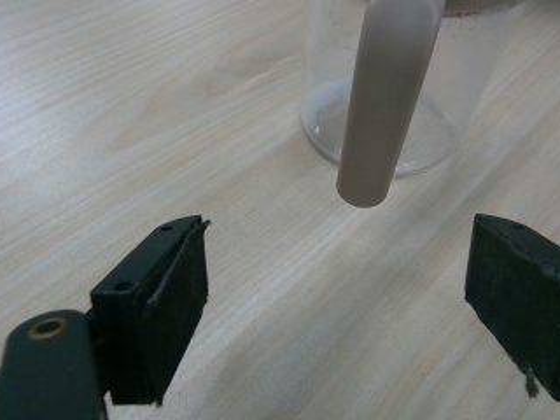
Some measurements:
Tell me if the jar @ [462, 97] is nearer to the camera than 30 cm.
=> Yes.
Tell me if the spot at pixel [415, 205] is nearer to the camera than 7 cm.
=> No.
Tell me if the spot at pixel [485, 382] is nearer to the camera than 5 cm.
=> No.
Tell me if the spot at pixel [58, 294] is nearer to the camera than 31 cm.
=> Yes.
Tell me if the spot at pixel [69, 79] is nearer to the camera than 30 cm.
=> Yes.
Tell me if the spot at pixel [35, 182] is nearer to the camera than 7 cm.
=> No.
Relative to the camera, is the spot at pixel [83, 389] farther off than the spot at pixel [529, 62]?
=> No.
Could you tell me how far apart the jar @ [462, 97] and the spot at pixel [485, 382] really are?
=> 10.0 cm.
